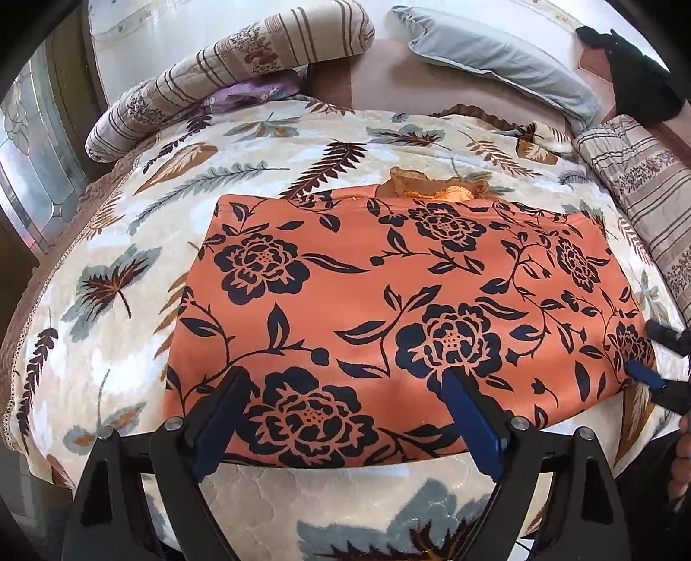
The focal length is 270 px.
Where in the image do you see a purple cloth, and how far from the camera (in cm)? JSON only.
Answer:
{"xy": [251, 92], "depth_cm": 40.6}

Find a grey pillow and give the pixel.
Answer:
(496, 64)

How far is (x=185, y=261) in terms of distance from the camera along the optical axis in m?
0.234

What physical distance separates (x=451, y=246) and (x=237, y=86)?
1.740ft

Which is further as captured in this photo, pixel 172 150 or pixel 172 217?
pixel 172 150

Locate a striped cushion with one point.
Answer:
(647,194)

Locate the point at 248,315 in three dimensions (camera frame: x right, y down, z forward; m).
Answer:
(-0.065, 0.013, 0.171)

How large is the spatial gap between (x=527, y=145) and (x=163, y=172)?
761 millimetres

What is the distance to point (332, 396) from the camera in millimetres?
145

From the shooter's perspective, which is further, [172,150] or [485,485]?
[172,150]

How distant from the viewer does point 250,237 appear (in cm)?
21.9

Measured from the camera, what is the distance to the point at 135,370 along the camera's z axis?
0.536ft

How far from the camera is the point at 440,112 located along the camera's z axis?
0.478 m

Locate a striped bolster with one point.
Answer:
(224,69)

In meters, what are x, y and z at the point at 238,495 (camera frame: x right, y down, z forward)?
(-0.068, 0.127, 0.123)

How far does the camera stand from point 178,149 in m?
0.406

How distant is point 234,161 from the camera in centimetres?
35.0

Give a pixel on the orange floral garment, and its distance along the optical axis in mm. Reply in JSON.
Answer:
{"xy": [402, 311], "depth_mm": 174}

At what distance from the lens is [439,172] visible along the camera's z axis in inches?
13.20

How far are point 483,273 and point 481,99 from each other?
55.1cm

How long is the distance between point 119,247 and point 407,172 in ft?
1.256

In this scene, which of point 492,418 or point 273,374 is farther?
point 273,374
